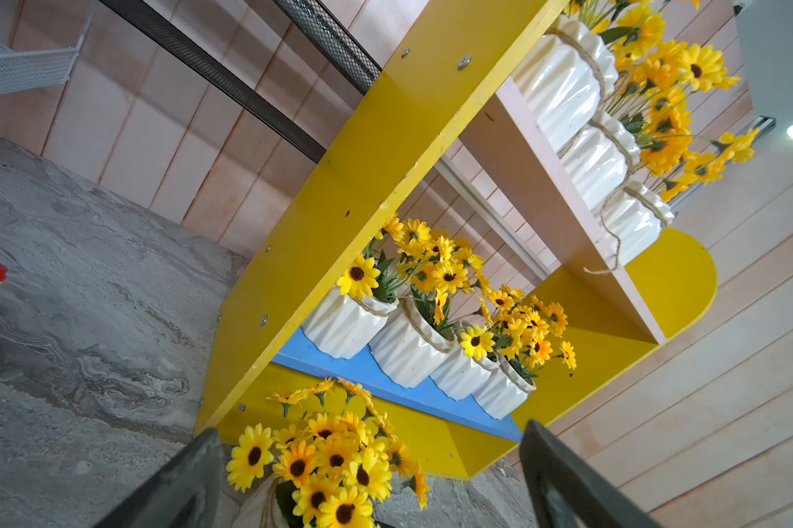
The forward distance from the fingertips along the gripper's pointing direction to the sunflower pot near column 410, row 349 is 20.8 centimeters.
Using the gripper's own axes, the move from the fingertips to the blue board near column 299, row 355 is 6.9 centimeters left, 11.5 centimeters down and 15.9 centimeters forward.
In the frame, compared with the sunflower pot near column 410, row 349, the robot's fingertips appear lower.
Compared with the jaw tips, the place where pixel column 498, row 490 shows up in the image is lower.
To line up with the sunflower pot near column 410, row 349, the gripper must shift right.
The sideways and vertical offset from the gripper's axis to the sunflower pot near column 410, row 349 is 4.5 centimeters right and 15.2 centimeters down.
